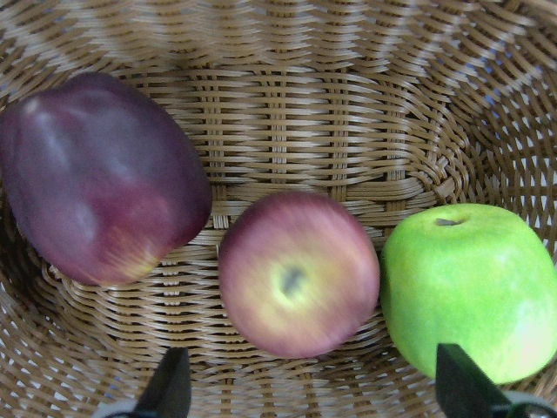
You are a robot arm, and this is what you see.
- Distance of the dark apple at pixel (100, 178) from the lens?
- I'd estimate 146 mm.
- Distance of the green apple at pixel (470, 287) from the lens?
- I'd estimate 166 mm.
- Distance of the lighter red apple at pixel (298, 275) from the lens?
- I'd estimate 163 mm.
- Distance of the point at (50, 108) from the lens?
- I'd estimate 145 mm.
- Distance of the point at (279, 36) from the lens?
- I'd estimate 196 mm.
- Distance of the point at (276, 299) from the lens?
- I'd estimate 165 mm.
